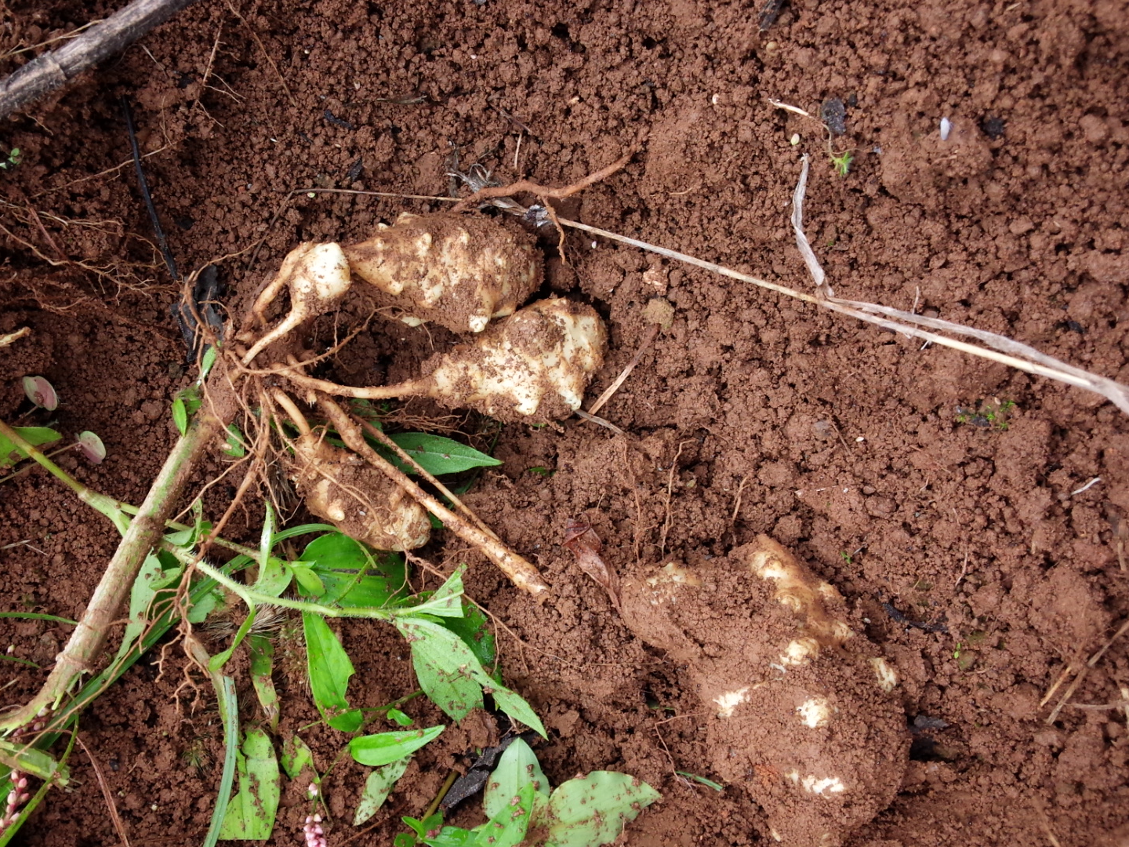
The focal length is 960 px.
What's the minimum gripper opening that fits around the knobby tuber seen at [506, 366]?
a. 0.7 inches
b. 0.5 inches
c. 1.0 inches
d. 1.4 inches
d
Teleop here, how wide is the soil-covered tuber seen at [449, 269] so I can set the jaws?
a. 1.0 inches
b. 2.4 inches
c. 1.5 inches
d. 3.7 inches
c
How far does the soil-covered tuber seen at [449, 269] lie from the point of view of this shot?
a. 34.9 inches
b. 57.3 inches
c. 21.2 inches
d. 12.9 inches
d
Along the viewing direction, how far away is the knobby tuber seen at [506, 366]?
a. 13.2 inches
b. 25.7 inches
c. 6.8 inches
a
How wide is the pointed leaf seen at [434, 454] from the gripper's point of view?
0.6 inches
